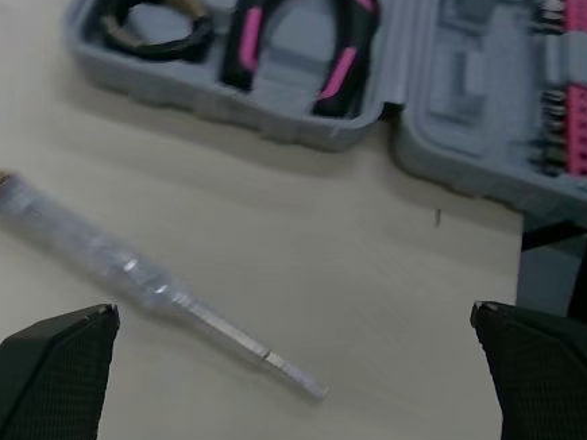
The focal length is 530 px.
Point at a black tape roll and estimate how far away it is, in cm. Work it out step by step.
Location: (105, 20)
Edges: (96, 0), (211, 37)
Span in the image = sqrt((211 - 96)^2 + (37 - 0)^2) = 121 px
Real span: about 4.6 cm
Depth = focal length * real span / span in the image = 530 * 4.6 / 121 = 20.1 cm
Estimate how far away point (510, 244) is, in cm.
19.9
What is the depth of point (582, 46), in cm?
22.0
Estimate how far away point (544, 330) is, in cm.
8.0
